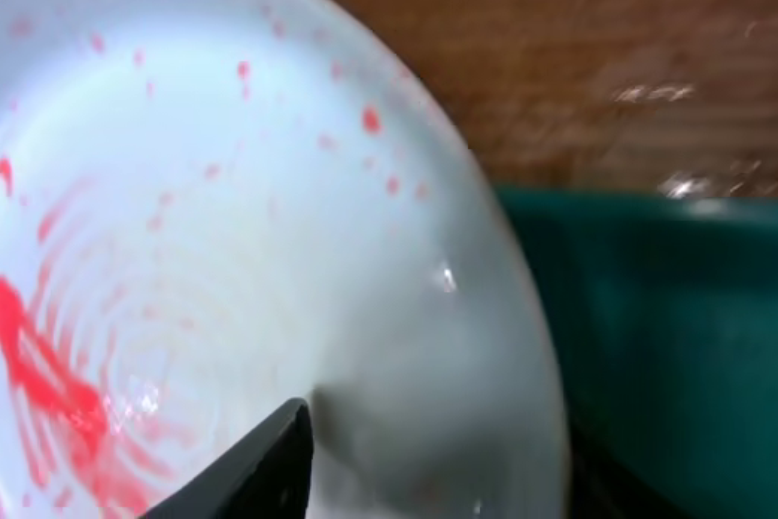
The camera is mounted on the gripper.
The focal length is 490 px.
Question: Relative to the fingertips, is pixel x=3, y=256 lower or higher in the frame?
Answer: higher

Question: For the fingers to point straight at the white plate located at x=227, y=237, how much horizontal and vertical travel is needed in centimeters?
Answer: left 4.2 centimetres, up 2.9 centimetres

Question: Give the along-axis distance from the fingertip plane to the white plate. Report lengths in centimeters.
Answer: approximately 2.7 centimetres

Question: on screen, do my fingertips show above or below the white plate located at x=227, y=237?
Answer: below

